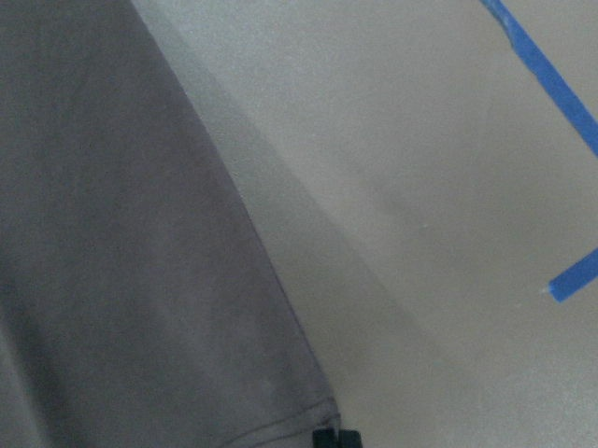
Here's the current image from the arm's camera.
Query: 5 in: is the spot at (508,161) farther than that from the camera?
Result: Yes
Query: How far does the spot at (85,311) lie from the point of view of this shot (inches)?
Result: 8.0 in
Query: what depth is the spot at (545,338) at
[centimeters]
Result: 19.3 cm
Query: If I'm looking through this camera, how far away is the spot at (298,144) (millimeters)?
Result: 208 mm
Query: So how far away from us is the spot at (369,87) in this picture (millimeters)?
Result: 210 mm
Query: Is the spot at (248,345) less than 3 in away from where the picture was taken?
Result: No
